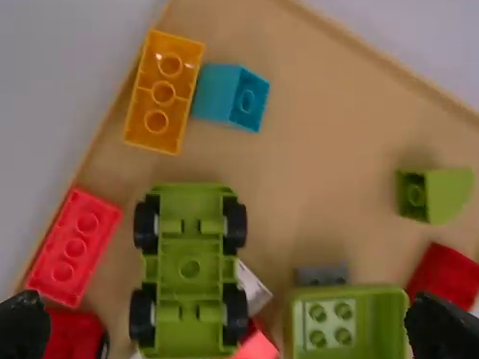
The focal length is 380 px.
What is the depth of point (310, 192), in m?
0.24
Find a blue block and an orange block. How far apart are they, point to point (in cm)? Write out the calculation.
Blue block: pixel (231, 95), depth ≈ 20.7 cm
Orange block: pixel (155, 122), depth ≈ 21.5 cm
Offset across the image ≈ 4.5 cm
Depth offset = 21.5 - 20.7 = 0.8 cm
Straight-line distance = √(offset across the image² + depth offset²) = √(4.5² + 0.8²) = 4.6 cm
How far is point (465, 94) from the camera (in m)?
0.25
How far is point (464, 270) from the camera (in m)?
0.24
